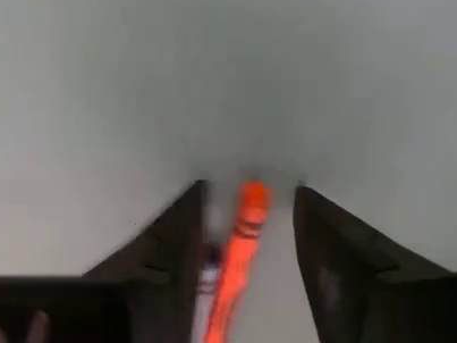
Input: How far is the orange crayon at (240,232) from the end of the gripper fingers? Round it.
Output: approx. 1 cm
